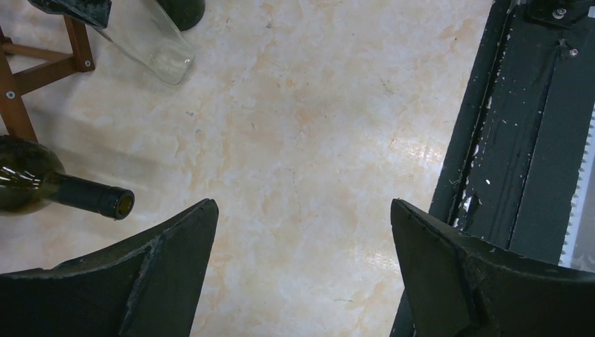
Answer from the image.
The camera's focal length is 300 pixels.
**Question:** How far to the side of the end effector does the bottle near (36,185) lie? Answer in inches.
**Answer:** 9.6 inches to the left

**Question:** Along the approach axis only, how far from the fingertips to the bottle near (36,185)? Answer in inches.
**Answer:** 3.3 inches

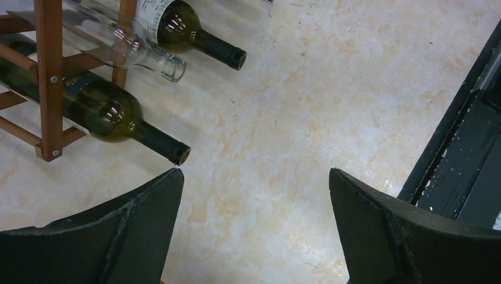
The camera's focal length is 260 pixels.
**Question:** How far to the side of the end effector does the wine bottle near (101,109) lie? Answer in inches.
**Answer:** 7.5 inches to the left

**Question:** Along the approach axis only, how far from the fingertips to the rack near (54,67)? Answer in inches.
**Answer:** 5.7 inches

